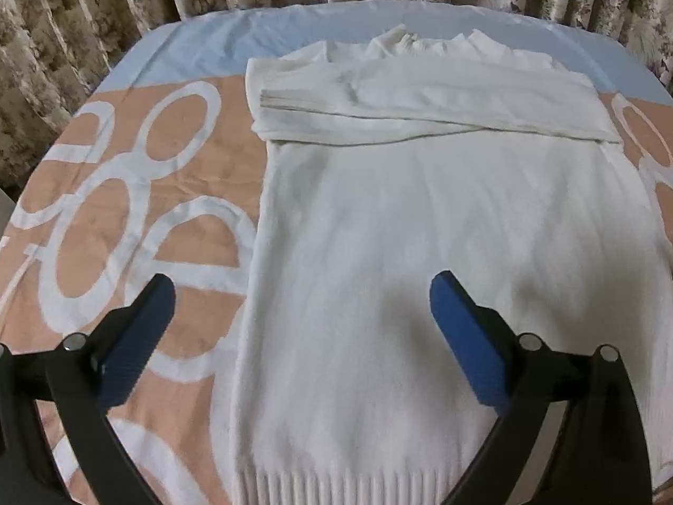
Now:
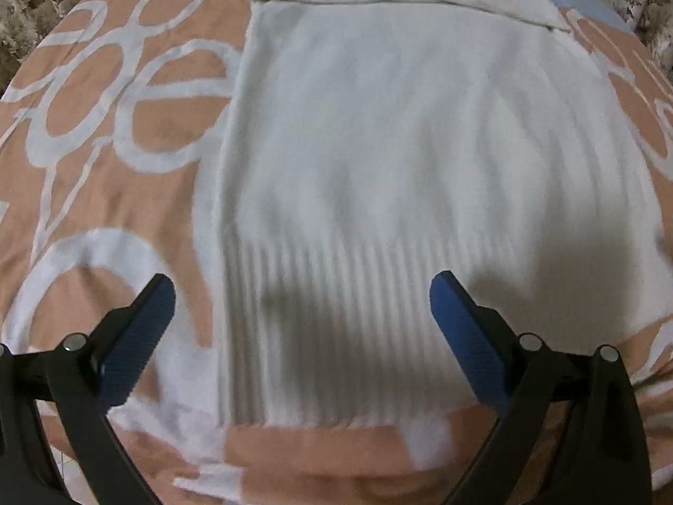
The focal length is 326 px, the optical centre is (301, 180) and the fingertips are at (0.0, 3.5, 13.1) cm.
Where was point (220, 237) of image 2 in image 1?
[237, 466]
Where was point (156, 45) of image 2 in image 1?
[163, 194]
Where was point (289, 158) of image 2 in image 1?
[305, 390]
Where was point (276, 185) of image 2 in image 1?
[291, 421]
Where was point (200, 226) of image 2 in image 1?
[218, 445]
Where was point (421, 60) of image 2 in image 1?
[460, 235]
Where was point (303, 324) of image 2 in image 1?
out of view
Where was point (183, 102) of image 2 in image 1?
[194, 295]
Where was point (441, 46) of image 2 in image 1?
[483, 207]
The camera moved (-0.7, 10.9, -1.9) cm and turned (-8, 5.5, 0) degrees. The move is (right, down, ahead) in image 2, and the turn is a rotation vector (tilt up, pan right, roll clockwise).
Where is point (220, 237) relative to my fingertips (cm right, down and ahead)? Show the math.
Same point in image 1: (237, 466)
Lens distortion: too large to triangulate
Depth: about 16.3 cm
Right of the camera = (x - centre x) * depth / focal length = (220 - 301) * 16.3 / 326 = -4.0 cm
Down from the camera = (y - centre y) * depth / focal length = (237 - 180) * 16.3 / 326 = 2.9 cm
Offset = (right, down, depth) - fingertips = (-4.0, 2.9, 16.3) - (0.0, 3.5, 13.1) = (-4.0, -0.6, 3.2) cm
Between the fingers? no
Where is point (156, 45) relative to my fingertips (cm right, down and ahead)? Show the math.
Same point in image 1: (163, 194)
Lens distortion: too large to triangulate
Depth: about 28.0 cm
Right of the camera: about -14.3 cm
Down from the camera: about -13.4 cm
Offset = (right, down, depth) - fingertips = (-14.3, -13.4, 28.0) - (0.0, 3.5, 13.1) = (-14.3, -16.9, 14.9) cm
Between the fingers? no
